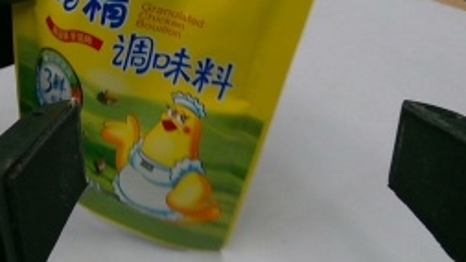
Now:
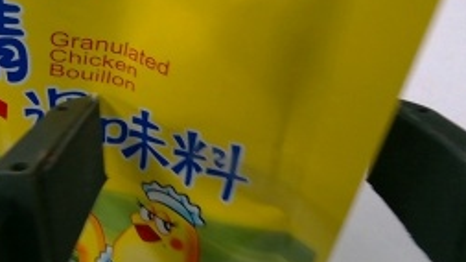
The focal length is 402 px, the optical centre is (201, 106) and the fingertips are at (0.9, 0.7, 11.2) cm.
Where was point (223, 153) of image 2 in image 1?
[222, 69]
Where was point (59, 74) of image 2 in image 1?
[140, 26]
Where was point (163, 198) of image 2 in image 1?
[183, 101]
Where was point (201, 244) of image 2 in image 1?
[202, 128]
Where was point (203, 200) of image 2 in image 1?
[207, 100]
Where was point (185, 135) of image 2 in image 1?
[204, 60]
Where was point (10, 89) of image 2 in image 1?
[108, 32]
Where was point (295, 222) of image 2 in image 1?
[251, 111]
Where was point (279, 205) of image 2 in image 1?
[247, 99]
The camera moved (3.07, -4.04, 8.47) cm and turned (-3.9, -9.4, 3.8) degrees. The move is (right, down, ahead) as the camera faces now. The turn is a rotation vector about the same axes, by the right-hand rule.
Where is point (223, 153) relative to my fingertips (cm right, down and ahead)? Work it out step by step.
Same point in image 1: (222, 69)
Lens distortion: small
Corrected for the turn = (222, 69) rotated by (3.9, 9.4, -3.8) degrees = (286, 36)
Parallax in y = 36 − 153 = -117 px
Pixels from centre = 36 − 106 = -70 px
Depth = (focal length × move down − pixels from centre × move ahead) / parallax = (402 × (-4.04) − (-70) × 8.47) / (-117) = (-1624.08 − (-592.9)) / (-117) = -1031.18 / (-117) = 8.8 cm
Right of the camera = (x − centre x) × depth / focal length = (223 − 201) × 8.8 / 402 = 0.5 cm
Down from the camera = (y − centre y) × depth / focal length = (153 − 106) × 8.8 / 402 = 1.0 cm
Offset = (right, down, depth) − fingertips = (0.5, 1.0, 8.8) − (0.9, 0.7, 11.2) = (-0.4, 0.3, -2.4) cm
Between the fingers? yes
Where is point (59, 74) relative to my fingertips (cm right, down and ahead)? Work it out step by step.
Same point in image 1: (140, 26)
Lens distortion: small
Corrected for the turn = (140, 26) rotated by (3.9, 9.4, -3.8) degrees = (200, 0)
Parallax in x = 200 − 59 = 141 px
Pixels from centre = 200 − 201 = -1 px
Depth = (focal length × move right − pixels from centre × move ahead) / parallax = (402 × 3.07 − (-1) × 8.47) / 141 = (1234.14 − (-8.47)) / 141 = 1242.61 / 141 = 8.8 cm
Right of the camera = (x − centre x) × depth / focal length = (59 − 201) × 8.8 / 402 = -3.1 cm
Down from the camera = (y − centre y) × depth / focal length = (74 − 106) × 8.8 / 402 = -0.7 cm
Offset = (right, down, depth) − fingertips = (-3.1, -0.7, 8.8) − (0.9, 0.7, 11.2) = (-4.0, -1.4, -2.4) cm
Between the fingers? no
